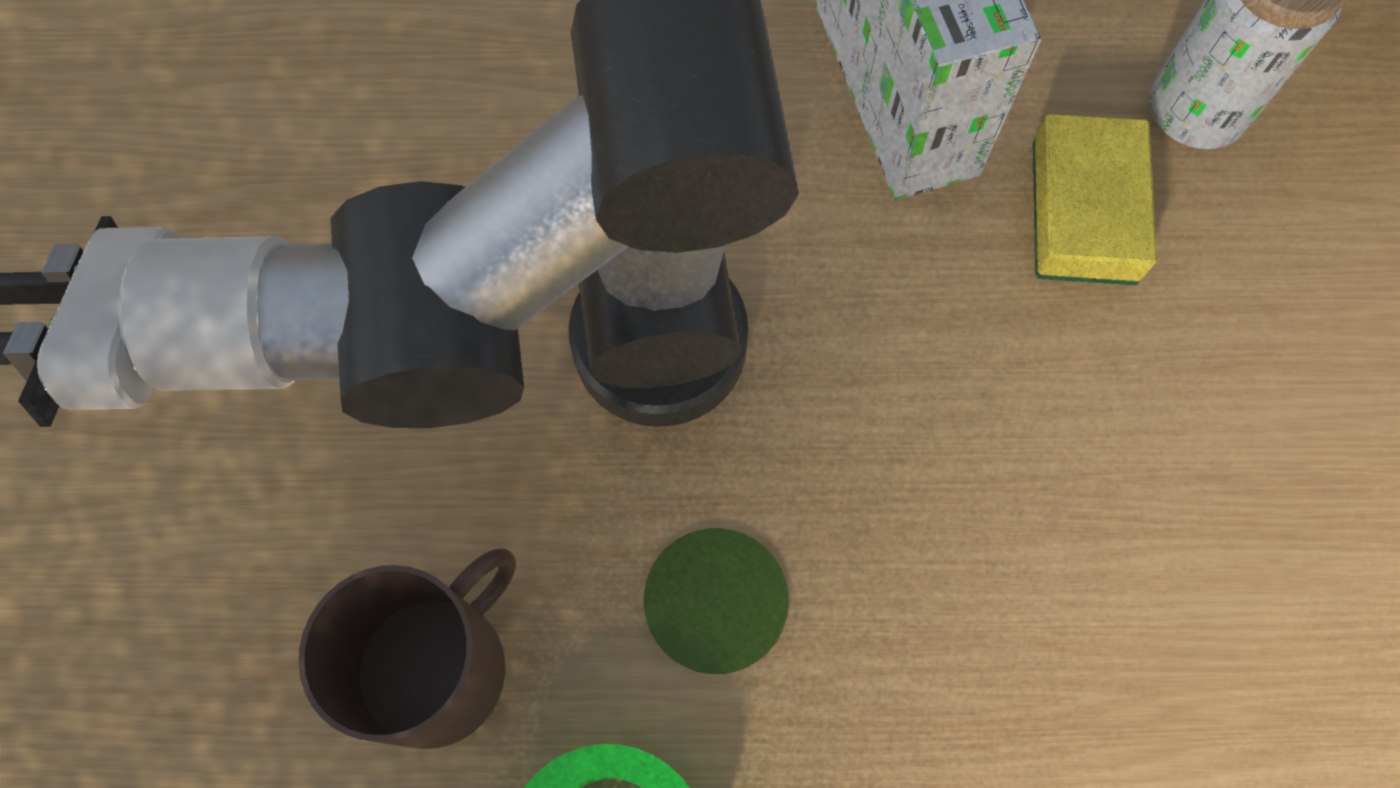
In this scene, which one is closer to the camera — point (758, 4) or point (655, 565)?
point (758, 4)

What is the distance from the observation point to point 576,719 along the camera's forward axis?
2.309 feet

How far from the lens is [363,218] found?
21.88 inches

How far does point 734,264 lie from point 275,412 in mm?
313

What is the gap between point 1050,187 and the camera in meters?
0.775

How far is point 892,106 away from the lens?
2.487 feet

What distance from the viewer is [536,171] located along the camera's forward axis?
51.2 cm

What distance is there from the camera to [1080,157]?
2.565 ft

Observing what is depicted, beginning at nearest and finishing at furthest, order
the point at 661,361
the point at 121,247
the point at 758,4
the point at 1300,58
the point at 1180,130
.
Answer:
the point at 758,4 → the point at 121,247 → the point at 661,361 → the point at 1300,58 → the point at 1180,130

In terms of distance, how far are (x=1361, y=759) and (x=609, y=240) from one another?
1.765ft

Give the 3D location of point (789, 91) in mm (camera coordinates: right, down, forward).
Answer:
(63, -213, 839)

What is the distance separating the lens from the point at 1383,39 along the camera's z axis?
852 mm

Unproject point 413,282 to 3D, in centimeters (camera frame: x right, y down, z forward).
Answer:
(-13.0, -5.1, 54.1)

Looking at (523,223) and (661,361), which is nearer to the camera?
(523,223)

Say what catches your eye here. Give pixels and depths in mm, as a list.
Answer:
- sponge [1093, 200]: 772 mm
- coaster [716, 601]: 722 mm

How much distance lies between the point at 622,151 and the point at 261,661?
0.421m

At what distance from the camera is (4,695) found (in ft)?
2.324

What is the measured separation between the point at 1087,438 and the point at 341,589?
18.11 inches
